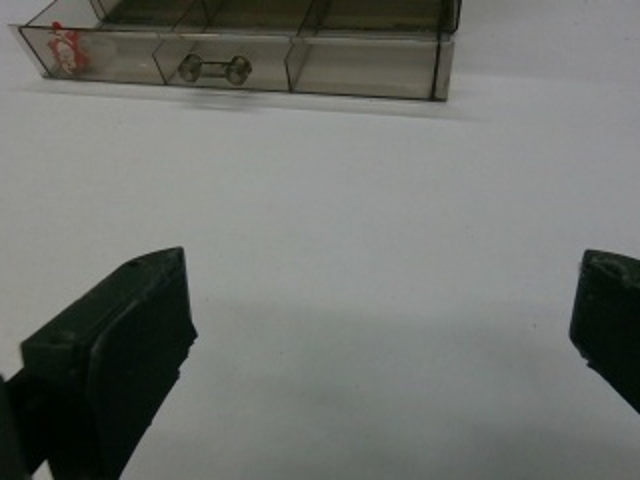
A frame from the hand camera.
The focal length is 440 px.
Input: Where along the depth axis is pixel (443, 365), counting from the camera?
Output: 12.6 cm
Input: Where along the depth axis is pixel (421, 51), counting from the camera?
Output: 19.3 cm
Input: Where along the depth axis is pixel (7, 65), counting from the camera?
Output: 27.8 cm
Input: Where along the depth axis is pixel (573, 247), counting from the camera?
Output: 14.9 cm
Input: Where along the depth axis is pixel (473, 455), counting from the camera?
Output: 10.9 cm
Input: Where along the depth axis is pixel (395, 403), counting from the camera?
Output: 12.0 cm
